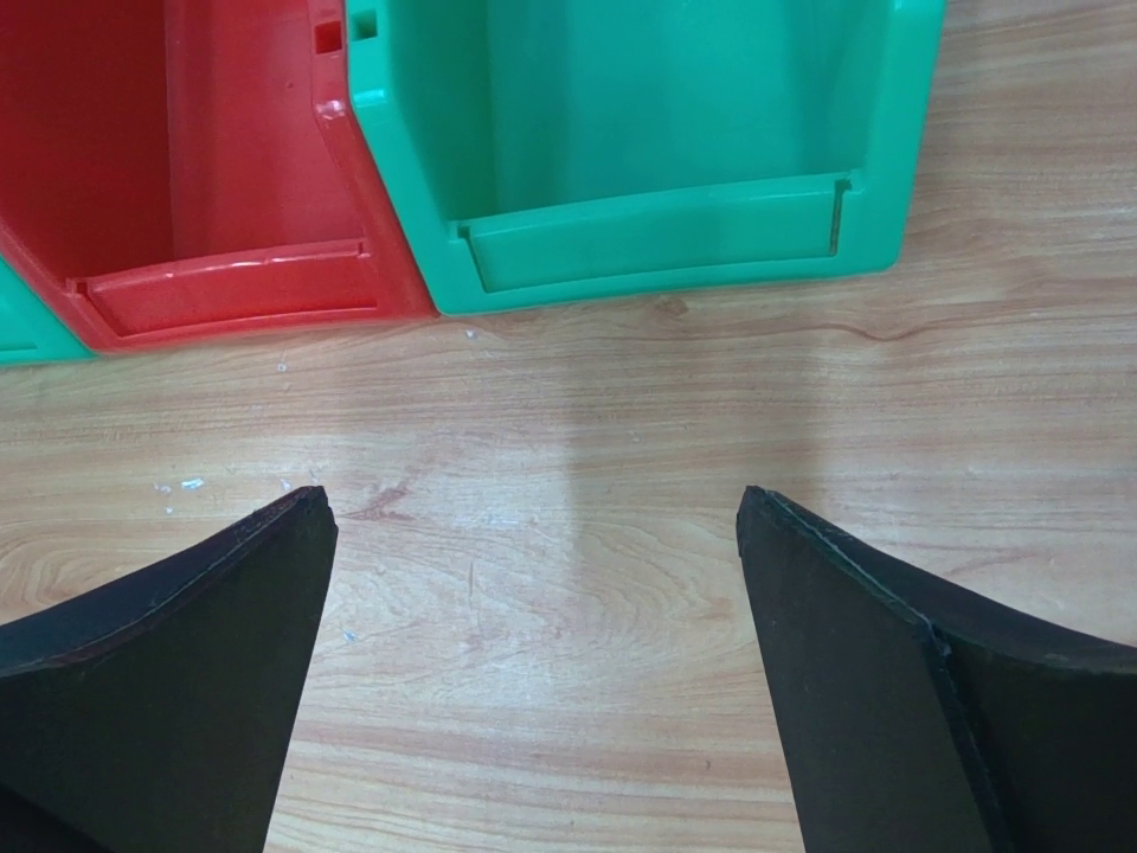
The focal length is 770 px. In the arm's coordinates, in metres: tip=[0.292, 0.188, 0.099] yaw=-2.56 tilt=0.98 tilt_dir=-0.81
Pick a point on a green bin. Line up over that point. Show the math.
Green bin: pixel (637, 146)
Going straight down, the gripper lands at: (609, 499)
Offset right in the image ≈ 0.011 m
Offset up in the image ≈ 0.106 m
Image right, in the arm's axes = (cos(yaw), sin(yaw)) = (cos(-2.56), sin(-2.56)) = (-0.836, -0.549)
Image up, in the arm's axes = (-sin(yaw), cos(yaw)) = (0.549, -0.836)
Move = offset right × image right + offset up × image up = 0.011 × (-0.836, -0.549) + 0.106 × (0.549, -0.836) = (0.049, -0.095) m
Goal = tip + move = (0.292, 0.188) + (0.049, -0.095) = (0.341, 0.093) m
Distance to move = √(0.049² + (-0.095)²) = 0.107 m
Lined up already (within 0.02 m)? 0.107 ≥ 0.02, so no
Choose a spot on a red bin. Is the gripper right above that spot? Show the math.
Red bin: pixel (153, 161)
Going straight down, the gripper lands at: (609, 499)
Offset right in the image ≈ -0.156 m
Offset up in the image ≈ 0.118 m
Image right, in the arm's axes = (cos(yaw), sin(yaw)) = (cos(-2.56), sin(-2.56)) = (-0.836, -0.549)
Image up, in the arm's axes = (-sin(yaw), cos(yaw)) = (0.549, -0.836)
Move = offset right × image right + offset up × image up = -0.156 × (-0.836, -0.549) + 0.118 × (0.549, -0.836) = (0.195, -0.013) m
Goal = tip + move = (0.292, 0.188) + (0.195, -0.013) = (0.487, 0.175) m
Distance to move = √(0.195² + (-0.013)²) = 0.195 m
Lined up (within 0.02 m)? 0.195 ≥ 0.02, so no
